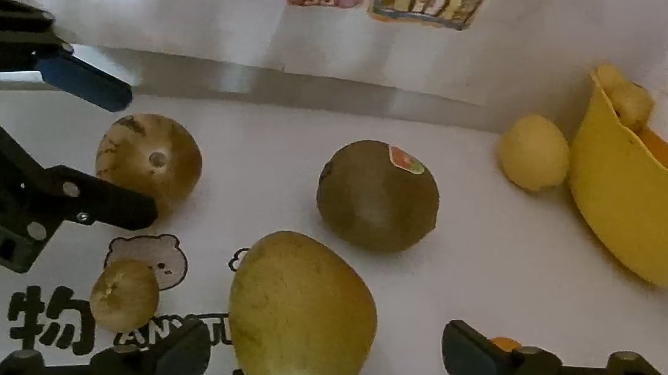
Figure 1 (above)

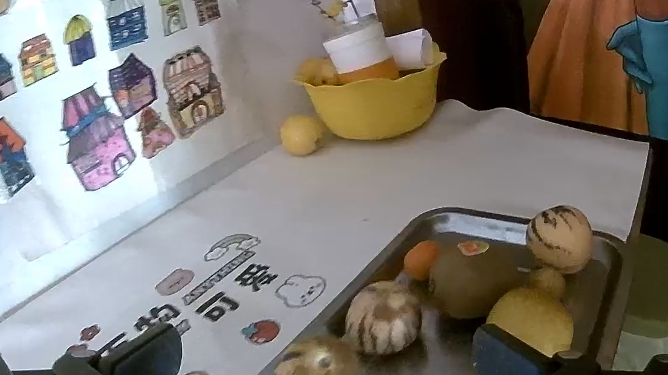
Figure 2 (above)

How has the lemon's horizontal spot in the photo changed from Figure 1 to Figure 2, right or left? left
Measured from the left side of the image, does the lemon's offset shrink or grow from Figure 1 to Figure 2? shrink
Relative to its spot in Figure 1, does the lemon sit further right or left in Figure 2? left
